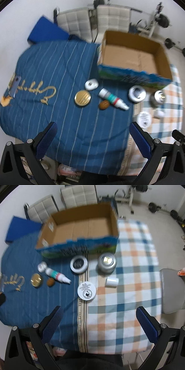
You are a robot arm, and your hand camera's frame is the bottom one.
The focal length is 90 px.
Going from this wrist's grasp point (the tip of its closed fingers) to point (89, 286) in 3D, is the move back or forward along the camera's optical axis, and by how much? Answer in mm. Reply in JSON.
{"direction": "forward", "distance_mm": 172}

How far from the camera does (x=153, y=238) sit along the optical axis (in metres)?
1.118

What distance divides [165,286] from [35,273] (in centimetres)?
91.6

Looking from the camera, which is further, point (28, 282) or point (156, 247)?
point (156, 247)

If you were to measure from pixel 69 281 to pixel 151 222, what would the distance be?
191.8cm

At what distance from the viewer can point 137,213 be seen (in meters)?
1.312

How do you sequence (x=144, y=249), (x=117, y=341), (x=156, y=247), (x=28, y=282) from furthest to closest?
1. (x=156, y=247)
2. (x=28, y=282)
3. (x=144, y=249)
4. (x=117, y=341)

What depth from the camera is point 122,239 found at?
36.4cm

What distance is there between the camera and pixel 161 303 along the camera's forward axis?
50.7 cm

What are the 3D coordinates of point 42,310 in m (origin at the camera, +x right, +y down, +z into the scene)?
(-0.234, 0.150, 0.341)

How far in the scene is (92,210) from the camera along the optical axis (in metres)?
0.365

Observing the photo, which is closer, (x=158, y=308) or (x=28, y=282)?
(x=158, y=308)

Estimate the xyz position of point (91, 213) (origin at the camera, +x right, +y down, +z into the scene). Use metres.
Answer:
(-0.012, -0.347, 0.387)

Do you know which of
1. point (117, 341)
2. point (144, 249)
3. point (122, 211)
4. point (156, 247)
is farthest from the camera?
point (122, 211)

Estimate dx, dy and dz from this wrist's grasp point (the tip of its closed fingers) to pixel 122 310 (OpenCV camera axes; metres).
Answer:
(0.097, 0.077, 0.168)

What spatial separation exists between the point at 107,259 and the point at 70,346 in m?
0.393

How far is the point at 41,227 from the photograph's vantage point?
0.796 metres

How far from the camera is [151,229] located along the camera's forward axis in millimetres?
1169

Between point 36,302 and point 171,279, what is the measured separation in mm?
1000

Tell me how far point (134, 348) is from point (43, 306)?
0.440 metres

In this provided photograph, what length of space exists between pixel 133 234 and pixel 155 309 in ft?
1.199

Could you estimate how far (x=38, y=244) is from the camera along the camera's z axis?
1.017 feet

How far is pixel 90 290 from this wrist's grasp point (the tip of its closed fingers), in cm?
17.0

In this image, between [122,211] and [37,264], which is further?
[122,211]

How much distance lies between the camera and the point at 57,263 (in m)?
0.382

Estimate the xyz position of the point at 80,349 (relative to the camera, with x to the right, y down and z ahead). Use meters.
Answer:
(-0.060, 0.304, 0.275)

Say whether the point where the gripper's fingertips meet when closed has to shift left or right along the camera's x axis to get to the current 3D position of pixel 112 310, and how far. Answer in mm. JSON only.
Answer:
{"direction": "right", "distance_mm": 61}
